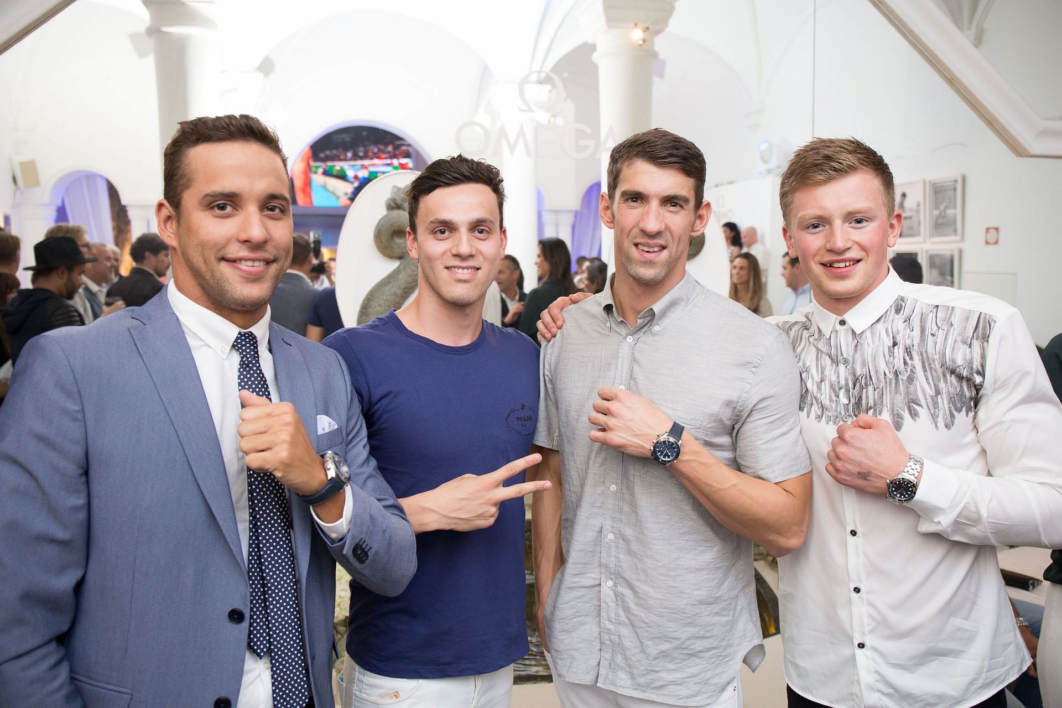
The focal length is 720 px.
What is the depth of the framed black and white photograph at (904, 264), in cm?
496.1
